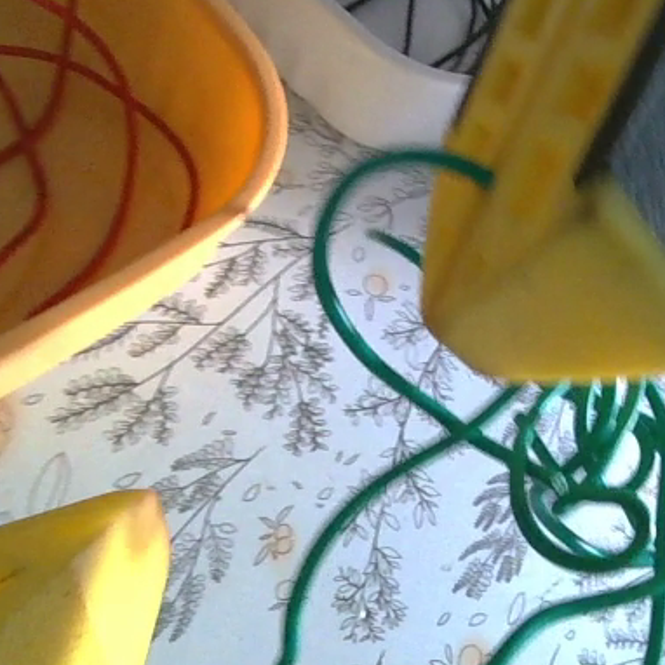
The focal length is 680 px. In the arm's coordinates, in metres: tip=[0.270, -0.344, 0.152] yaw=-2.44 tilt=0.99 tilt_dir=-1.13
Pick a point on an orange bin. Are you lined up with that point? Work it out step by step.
Orange bin: at (194, 68)
Spot straight below the gripper: (273, 581)
Gap right in the picture: about -0.046 m
Gap up in the picture: about 0.149 m
Picture right, in the arm's axes = (cos(yaw), sin(yaw)) = (cos(-2.44), sin(-2.44)) = (-0.764, -0.645)
Picture up, in the arm's axes = (-sin(yaw), cos(yaw)) = (0.645, -0.764)
Move = gap right * picture right + gap up * picture up = -0.046 * (-0.764, -0.645) + 0.149 * (0.645, -0.764) = (0.131, -0.084) m
Target = tip + move = (0.270, -0.344) + (0.131, -0.084) = (0.401, -0.428) m
Distance to move = sqrt(0.131^2 + (-0.084)^2) = 0.156 m
Lined up (within 0.02 m)? 0.156 >= 0.02, so no
